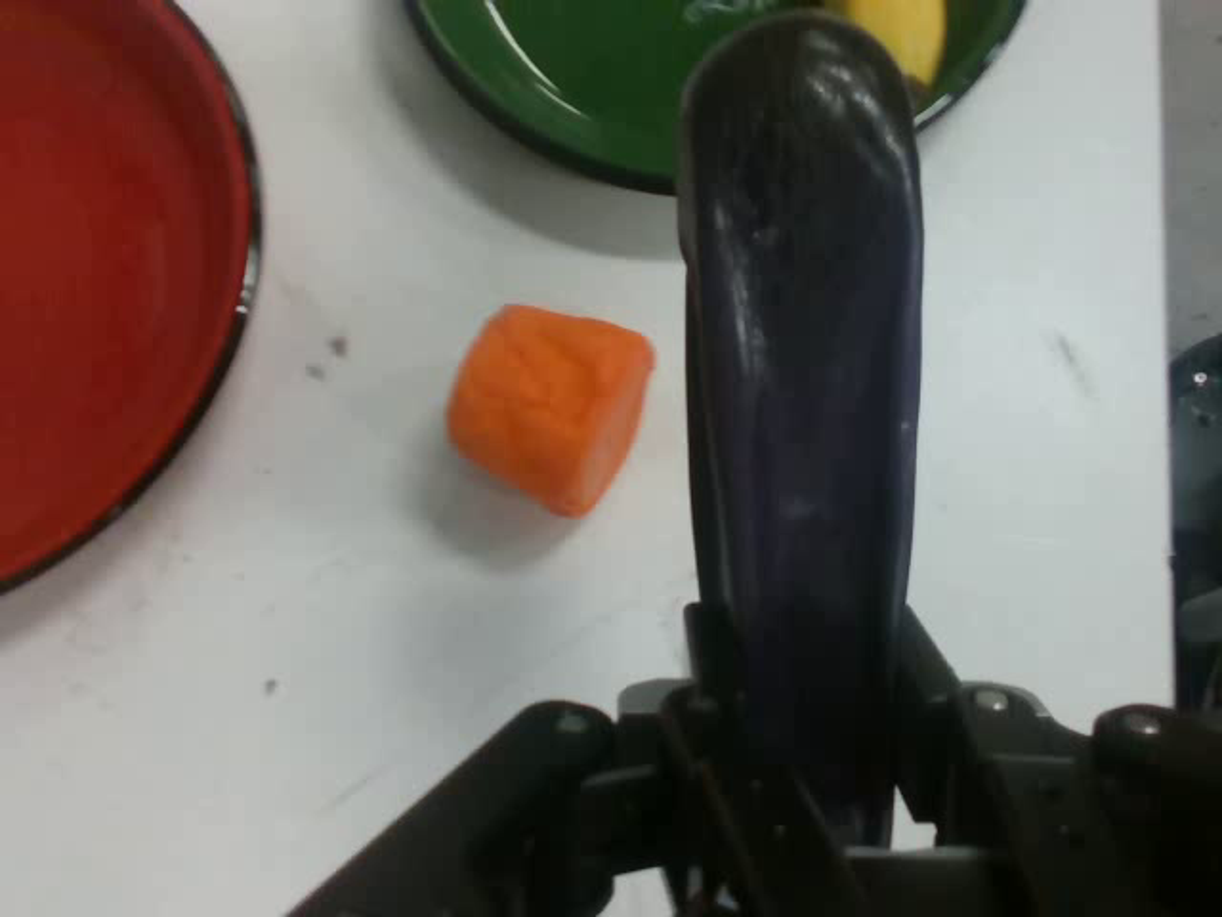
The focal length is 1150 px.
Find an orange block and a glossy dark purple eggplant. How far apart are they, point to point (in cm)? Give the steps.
Orange block: at (548, 390), depth ≈ 32.5 cm
Glossy dark purple eggplant: at (799, 176), depth ≈ 14.4 cm
Difference in the image plane ≈ 4.4 cm
Depth difference = 32.5 − 14.4 = 18.1 cm
Distance = √(difference in the image plane² + depth difference²) = √(4.4² + 18.1²) = 18.6 cm
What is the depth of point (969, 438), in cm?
38.3
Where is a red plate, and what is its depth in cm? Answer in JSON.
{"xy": [128, 209], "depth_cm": 39.6}
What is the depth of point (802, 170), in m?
0.143
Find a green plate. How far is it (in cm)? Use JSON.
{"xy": [583, 77], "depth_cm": 40.3}
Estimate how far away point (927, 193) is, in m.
0.404
